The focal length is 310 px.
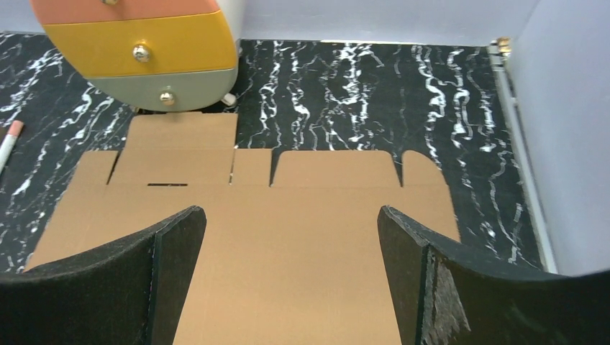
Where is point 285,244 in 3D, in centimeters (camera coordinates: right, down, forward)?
(-2.5, 8.6, 39.4)

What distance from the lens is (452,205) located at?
0.407m

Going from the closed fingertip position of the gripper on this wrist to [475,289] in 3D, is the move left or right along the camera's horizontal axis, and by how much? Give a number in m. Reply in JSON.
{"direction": "right", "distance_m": 0.045}

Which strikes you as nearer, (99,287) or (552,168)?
(99,287)

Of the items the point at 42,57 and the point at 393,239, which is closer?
the point at 393,239

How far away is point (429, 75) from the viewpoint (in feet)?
1.739

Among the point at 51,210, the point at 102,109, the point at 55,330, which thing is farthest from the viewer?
the point at 102,109

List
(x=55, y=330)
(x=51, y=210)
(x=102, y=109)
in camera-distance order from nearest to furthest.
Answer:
(x=55, y=330)
(x=51, y=210)
(x=102, y=109)

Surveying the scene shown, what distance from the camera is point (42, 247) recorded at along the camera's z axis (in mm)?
409

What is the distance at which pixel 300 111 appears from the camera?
1.660ft

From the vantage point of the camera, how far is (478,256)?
85 mm

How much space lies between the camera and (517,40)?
548mm

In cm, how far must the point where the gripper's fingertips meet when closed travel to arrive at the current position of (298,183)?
28.7

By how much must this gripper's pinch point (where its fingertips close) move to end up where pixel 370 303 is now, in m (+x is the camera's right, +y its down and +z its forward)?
(0.081, 0.127, 0.203)

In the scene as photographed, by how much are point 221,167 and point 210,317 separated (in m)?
0.203

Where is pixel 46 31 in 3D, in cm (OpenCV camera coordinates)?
(-31.5, -17.6, 37.5)

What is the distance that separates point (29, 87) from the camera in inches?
22.66

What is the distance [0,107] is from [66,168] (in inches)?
8.74

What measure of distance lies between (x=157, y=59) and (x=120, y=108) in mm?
182

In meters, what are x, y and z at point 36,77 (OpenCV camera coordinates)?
(-0.514, -0.188, 0.589)

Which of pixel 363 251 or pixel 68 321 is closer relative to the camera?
pixel 68 321

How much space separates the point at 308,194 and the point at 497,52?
0.436 m

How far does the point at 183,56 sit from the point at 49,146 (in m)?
0.292

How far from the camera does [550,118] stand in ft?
1.419

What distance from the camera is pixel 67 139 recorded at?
1.657 feet

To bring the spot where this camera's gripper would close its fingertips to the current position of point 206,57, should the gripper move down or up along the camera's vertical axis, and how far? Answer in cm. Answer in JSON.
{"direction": "up", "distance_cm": 17.3}

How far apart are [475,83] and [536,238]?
268mm
